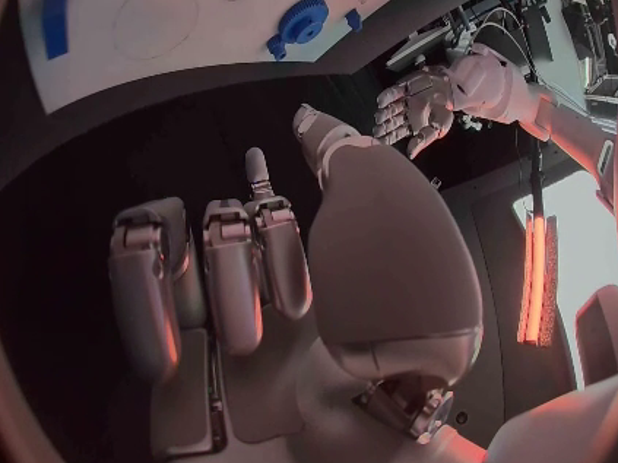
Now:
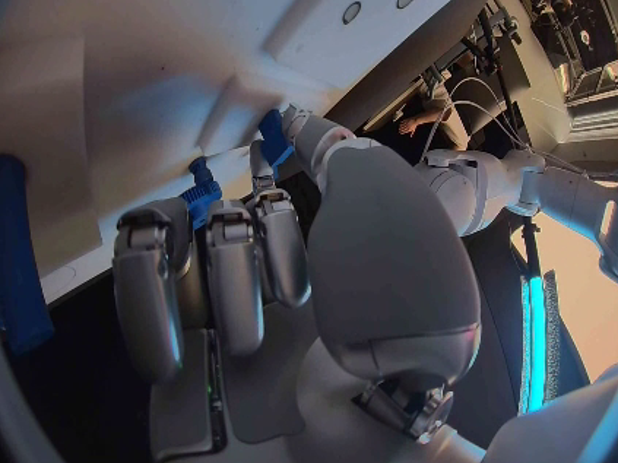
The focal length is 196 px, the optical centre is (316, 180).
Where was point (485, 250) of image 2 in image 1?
[488, 210]
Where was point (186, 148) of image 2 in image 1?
out of view
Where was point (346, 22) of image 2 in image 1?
out of view
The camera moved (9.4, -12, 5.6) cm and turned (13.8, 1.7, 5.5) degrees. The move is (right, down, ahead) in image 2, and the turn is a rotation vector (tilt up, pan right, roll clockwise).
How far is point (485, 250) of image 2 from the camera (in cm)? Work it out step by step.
In image 1: (488, 210)
Lens distortion: too large to triangulate
Depth ~ 172.5 cm
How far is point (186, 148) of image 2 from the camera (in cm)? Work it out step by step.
In image 1: out of view, so can't triangulate
Depth ~ 10.8 cm
